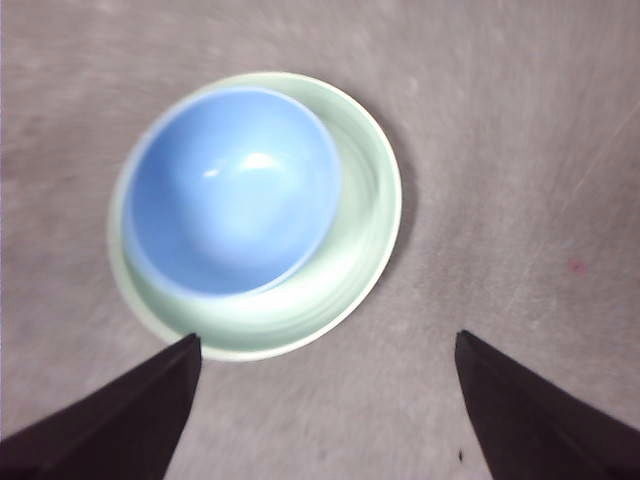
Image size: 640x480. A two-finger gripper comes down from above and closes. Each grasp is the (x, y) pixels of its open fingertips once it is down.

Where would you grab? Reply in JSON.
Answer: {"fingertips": [[155, 291], [227, 218]]}

